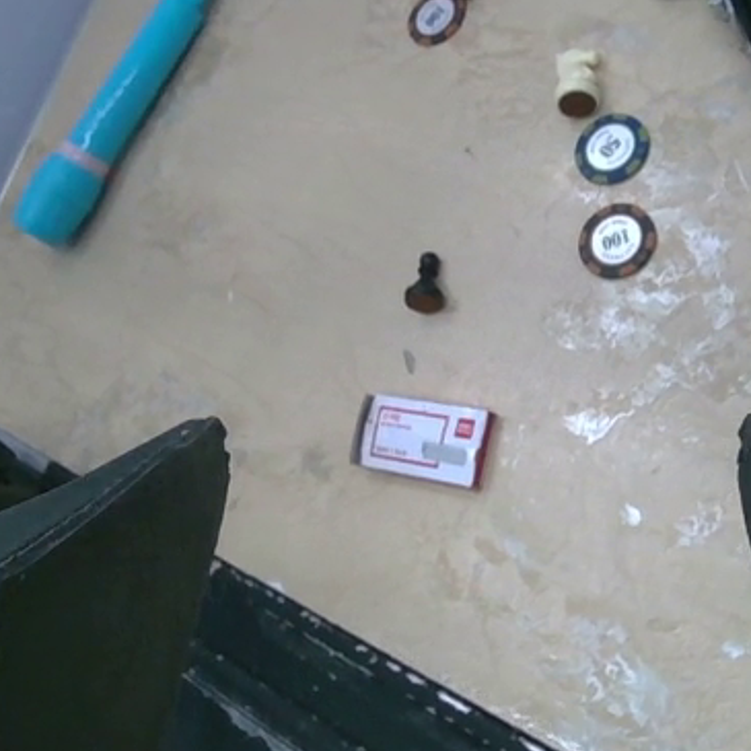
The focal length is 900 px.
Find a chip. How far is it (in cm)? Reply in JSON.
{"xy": [616, 245], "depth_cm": 44.5}
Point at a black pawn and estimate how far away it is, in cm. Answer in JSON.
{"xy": [426, 297], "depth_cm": 47.4}
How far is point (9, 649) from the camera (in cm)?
8.2
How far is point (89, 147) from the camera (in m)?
0.624
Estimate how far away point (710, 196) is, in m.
0.434
